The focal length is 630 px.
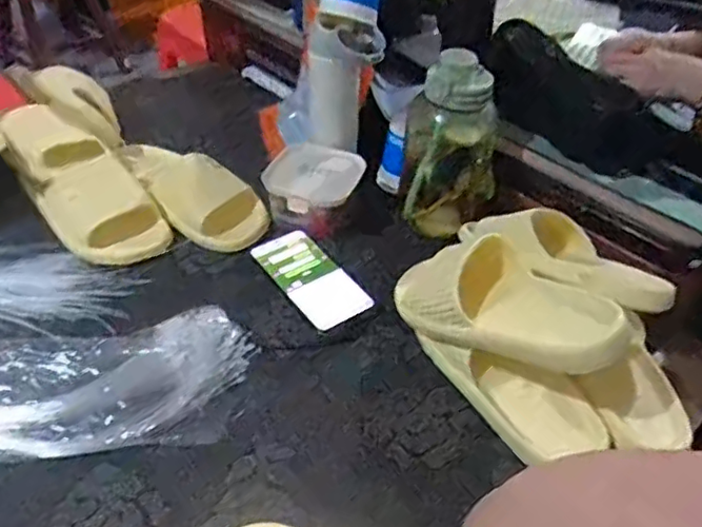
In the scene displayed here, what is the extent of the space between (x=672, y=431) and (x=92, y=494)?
492mm

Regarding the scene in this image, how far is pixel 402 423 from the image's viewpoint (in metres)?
0.576

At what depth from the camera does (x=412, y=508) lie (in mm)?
514

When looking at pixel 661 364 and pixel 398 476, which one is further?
pixel 661 364

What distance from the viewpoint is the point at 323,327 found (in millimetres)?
653

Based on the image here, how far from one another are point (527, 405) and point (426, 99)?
35.4 cm

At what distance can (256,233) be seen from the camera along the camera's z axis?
756 mm

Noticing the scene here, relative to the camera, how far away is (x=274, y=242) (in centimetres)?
74.9

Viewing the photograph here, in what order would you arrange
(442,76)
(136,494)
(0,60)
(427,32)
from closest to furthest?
(136,494)
(442,76)
(427,32)
(0,60)

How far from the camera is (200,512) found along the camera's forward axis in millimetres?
511

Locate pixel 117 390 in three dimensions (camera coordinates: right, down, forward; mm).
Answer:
(-212, 115, 576)

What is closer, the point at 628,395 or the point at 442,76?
the point at 628,395

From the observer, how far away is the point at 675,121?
75.6cm

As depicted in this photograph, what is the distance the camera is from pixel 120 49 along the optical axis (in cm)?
249.1

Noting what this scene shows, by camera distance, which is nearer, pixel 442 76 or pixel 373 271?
pixel 442 76

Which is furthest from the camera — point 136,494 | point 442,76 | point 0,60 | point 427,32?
point 0,60

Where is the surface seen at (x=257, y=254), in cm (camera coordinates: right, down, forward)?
(-11.0, -1.1, 73.9)

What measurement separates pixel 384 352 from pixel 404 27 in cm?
61.2

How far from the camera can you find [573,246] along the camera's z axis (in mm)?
708

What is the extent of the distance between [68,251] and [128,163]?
0.177m

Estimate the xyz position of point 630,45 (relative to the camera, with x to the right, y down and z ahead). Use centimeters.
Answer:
(37.0, -28.8, 81.7)

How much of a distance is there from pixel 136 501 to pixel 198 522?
2.16 inches

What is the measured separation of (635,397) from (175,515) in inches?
16.72
